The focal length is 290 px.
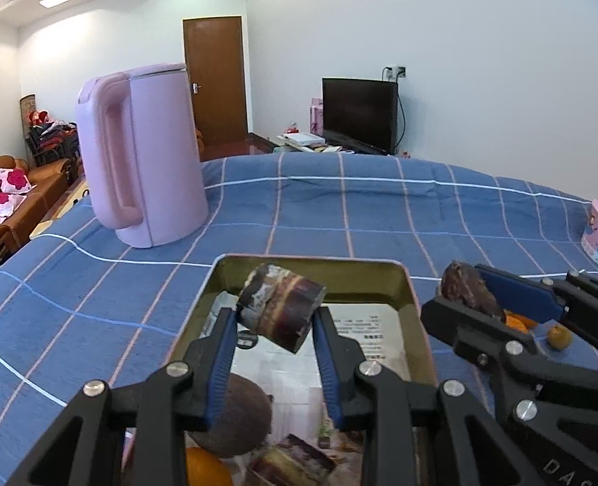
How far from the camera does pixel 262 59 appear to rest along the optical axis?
3127 mm

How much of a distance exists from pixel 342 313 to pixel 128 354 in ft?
0.57

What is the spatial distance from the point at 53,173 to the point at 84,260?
121.65 inches

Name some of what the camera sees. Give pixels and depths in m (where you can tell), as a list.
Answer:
- open metal tin (419,335)
- round brown fruit (242,417): 0.113 m
- blue checked desk cloth (328,223): 0.352 m
- pink kettle (143,158): 0.259 m

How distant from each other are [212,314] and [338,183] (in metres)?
0.25

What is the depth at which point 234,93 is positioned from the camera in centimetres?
374.5

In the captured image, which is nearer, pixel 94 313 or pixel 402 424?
pixel 402 424

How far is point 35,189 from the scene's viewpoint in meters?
1.74

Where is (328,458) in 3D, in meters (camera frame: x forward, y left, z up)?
(0.104, -0.016, -0.101)

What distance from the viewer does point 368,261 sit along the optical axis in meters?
0.21

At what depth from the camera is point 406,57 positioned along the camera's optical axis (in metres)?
1.32

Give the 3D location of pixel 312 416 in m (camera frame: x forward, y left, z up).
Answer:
(0.150, -0.010, -0.107)

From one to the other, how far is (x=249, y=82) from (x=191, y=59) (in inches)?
38.01

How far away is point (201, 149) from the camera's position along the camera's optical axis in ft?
9.72

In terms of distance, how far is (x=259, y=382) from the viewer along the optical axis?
0.557 ft

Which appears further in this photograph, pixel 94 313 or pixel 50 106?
pixel 50 106

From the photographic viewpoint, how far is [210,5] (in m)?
2.85

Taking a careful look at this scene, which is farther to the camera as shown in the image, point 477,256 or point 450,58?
point 450,58
